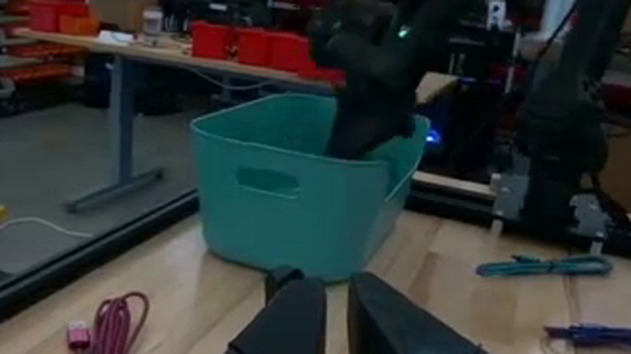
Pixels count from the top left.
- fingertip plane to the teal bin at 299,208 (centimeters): 39
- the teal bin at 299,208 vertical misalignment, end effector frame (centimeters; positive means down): 13
